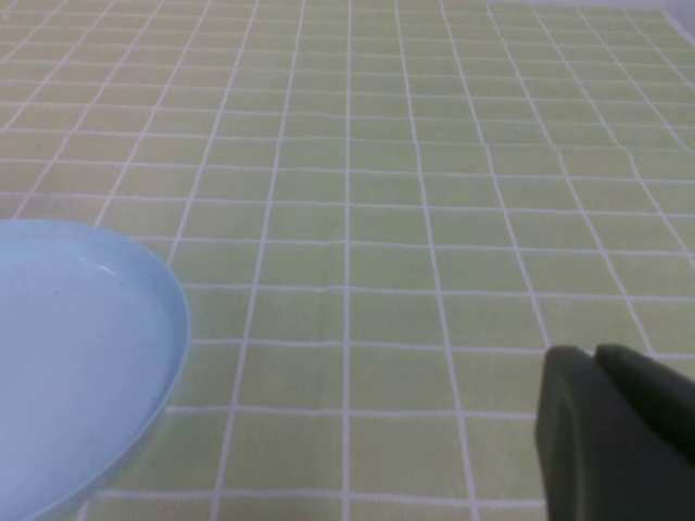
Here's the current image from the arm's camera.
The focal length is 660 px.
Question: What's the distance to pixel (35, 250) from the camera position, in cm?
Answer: 38.6 cm

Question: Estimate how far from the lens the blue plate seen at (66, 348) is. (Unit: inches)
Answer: 13.3 in

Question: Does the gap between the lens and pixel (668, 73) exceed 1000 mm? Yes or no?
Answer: No

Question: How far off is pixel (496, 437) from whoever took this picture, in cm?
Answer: 31.0 cm

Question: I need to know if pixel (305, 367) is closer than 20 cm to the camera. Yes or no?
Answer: No

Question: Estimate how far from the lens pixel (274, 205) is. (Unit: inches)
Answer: 17.9 in

